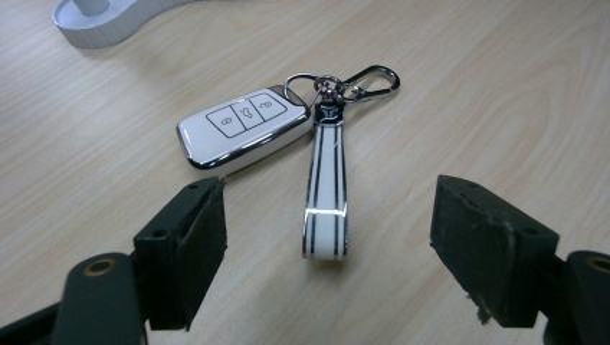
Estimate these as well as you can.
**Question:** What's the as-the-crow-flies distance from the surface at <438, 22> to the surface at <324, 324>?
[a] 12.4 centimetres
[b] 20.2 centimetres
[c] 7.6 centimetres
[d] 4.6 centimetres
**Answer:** b

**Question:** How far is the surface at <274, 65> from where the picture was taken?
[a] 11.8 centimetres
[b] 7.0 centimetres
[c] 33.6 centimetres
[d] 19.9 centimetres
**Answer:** d

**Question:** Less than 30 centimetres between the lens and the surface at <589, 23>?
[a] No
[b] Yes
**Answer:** b

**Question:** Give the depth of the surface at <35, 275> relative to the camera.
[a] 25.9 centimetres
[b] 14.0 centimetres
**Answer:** b

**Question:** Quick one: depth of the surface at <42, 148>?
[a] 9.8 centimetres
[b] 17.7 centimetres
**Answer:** b

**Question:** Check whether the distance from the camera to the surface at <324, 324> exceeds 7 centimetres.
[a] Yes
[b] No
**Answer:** a

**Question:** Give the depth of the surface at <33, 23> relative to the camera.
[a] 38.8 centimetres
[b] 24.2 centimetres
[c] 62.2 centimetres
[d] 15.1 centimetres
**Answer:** b

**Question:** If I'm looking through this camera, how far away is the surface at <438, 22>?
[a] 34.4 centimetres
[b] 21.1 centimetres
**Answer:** b

